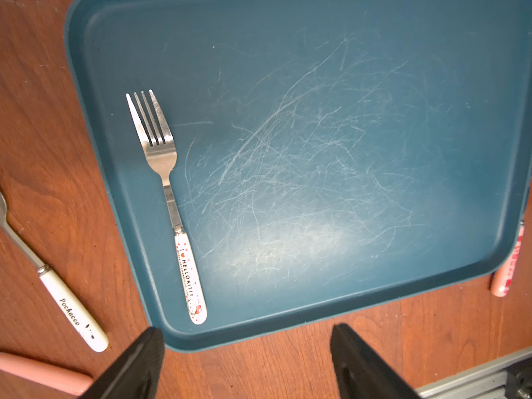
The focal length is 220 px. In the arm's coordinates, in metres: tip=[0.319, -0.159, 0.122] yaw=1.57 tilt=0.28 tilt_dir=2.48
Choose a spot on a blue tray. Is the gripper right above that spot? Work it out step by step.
Blue tray: at (352, 117)
Going straight down, the gripper lands at: (230, 232)
Gap right in the image: about 0.104 m
Gap up in the image: about 0.089 m
Image right, in the arm's axes = (cos(yaw), sin(yaw)) = (cos(1.57), sin(1.57)) = (0.001, 1.000)
Image up, in the arm's axes = (-sin(yaw), cos(yaw)) = (-1.000, 0.001)
Move = gap right * image right + gap up * image up = 0.104 * (0.001, 1.000) + 0.089 * (-1.000, 0.001) = (-0.089, 0.104) m
Target = tip + move = (0.319, -0.159) + (-0.089, 0.104) = (0.230, -0.055) m
Length of the move = sqrt((-0.089)^2 + 0.104^2) = 0.137 m
Lined up (within 0.02 m)? 0.137 >= 0.02, so no
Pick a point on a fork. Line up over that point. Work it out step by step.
Fork: at (157, 143)
Going straight down, the gripper lands at: (230, 232)
Gap right in the image: about -0.052 m
Gap up in the image: about 0.070 m
Image right, in the arm's axes = (cos(yaw), sin(yaw)) = (cos(1.57), sin(1.57)) = (0.001, 1.000)
Image up, in the arm's axes = (-sin(yaw), cos(yaw)) = (-1.000, 0.001)
Move = gap right * image right + gap up * image up = -0.052 * (0.001, 1.000) + 0.070 * (-1.000, 0.001) = (-0.070, -0.052) m
Target = tip + move = (0.319, -0.159) + (-0.070, -0.052) = (0.249, -0.211) m
Length of the move = sqrt((-0.070)^2 + (-0.052)^2) = 0.087 m
Lined up to begin with (within 0.02 m)? 0.087 >= 0.02, so no
